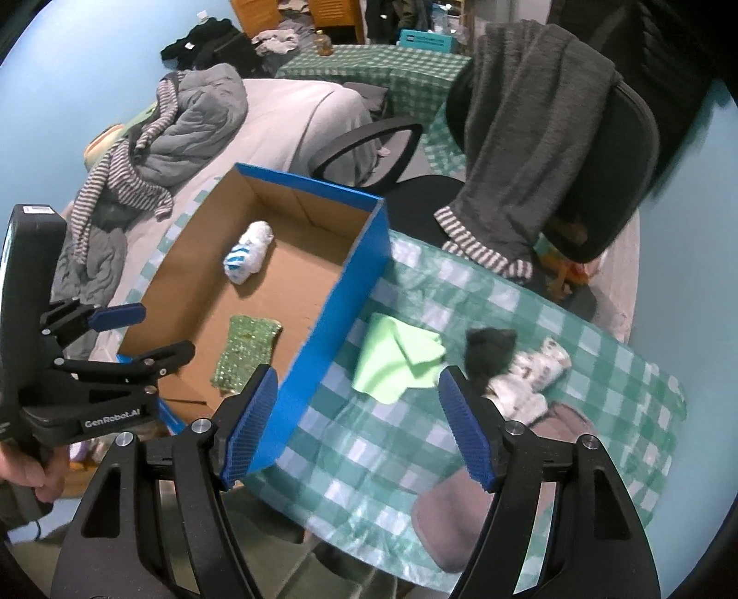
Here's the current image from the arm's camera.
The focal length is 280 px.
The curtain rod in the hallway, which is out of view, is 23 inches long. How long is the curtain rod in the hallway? The curtain rod in the hallway is 23 inches long.
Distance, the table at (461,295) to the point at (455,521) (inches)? 10.1
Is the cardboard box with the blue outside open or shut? Open at the top
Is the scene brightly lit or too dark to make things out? Brightly lit and easy to see
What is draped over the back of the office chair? A dark grey cloth or garment with a striped edge is draped over the chair's back.
